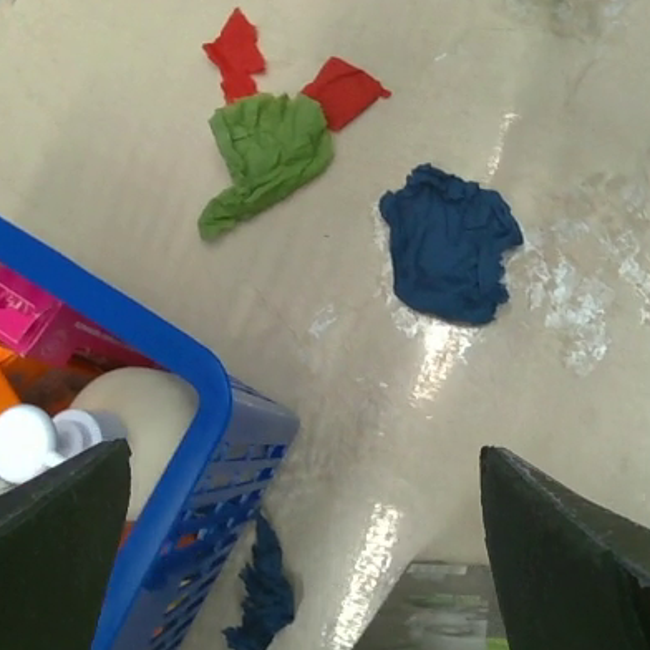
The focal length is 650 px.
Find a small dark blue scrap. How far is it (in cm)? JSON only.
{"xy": [264, 589], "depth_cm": 39.7}
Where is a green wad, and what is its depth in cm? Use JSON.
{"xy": [267, 150], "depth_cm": 43.7}
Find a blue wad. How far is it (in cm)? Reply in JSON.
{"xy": [451, 242], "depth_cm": 39.7}
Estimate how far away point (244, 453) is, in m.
0.317
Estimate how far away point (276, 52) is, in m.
0.458
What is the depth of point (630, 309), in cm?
38.0
